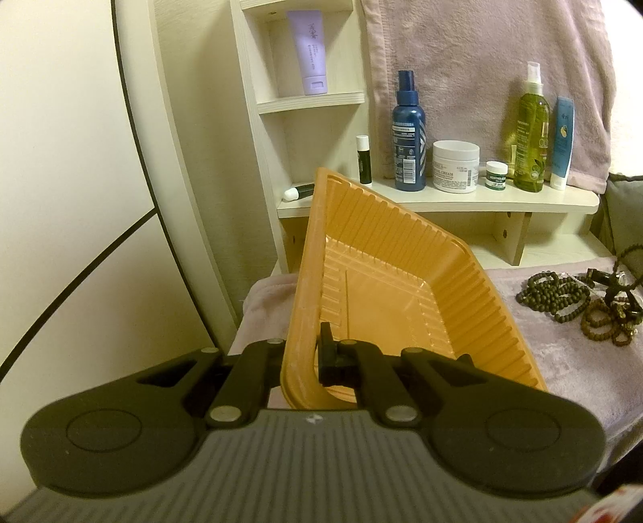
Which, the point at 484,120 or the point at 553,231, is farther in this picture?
the point at 553,231

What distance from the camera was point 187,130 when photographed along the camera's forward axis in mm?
413

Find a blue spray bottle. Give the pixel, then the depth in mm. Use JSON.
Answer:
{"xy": [409, 132], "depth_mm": 319}

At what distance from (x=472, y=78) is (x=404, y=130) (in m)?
0.135

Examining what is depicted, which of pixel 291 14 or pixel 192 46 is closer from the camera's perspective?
pixel 291 14

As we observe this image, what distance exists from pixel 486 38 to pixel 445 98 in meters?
0.115

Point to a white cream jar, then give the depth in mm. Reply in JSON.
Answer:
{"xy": [456, 166], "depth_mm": 323}

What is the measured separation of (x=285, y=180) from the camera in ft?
1.313

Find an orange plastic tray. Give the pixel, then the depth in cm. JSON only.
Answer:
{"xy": [386, 290], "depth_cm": 29.5}

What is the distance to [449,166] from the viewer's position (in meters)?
0.328

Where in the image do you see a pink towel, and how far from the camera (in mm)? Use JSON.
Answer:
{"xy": [482, 60], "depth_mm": 285}

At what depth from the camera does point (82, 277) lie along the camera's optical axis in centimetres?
28.5

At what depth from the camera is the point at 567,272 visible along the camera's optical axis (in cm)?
31.7

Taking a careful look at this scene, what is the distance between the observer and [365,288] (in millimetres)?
281

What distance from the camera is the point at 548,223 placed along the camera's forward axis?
0.404 m

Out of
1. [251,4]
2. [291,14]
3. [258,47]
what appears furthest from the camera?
[258,47]

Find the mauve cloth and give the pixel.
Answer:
(562, 361)

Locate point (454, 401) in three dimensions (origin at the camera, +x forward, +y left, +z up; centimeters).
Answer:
(6.0, -3.4, -3.5)

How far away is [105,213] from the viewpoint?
32.5 centimetres

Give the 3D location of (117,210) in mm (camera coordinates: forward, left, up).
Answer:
(346, 275, 64)

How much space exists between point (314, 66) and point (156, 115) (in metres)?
0.239

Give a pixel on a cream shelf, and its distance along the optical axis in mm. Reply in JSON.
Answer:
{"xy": [442, 201], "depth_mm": 332}

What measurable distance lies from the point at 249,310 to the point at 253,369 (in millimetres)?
279
